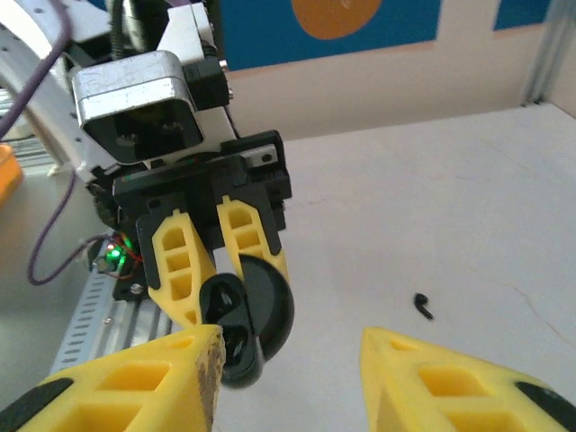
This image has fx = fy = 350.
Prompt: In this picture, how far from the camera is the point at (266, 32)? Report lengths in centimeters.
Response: Around 63 cm.

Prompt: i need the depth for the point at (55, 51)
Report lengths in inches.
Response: Around 10 in.

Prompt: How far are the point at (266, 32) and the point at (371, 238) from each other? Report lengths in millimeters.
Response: Around 419 mm.

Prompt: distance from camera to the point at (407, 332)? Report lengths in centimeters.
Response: Around 38 cm.

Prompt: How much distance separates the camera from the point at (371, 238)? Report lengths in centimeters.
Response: Around 49 cm.

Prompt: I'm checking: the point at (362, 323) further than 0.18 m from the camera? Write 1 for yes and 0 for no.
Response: 1

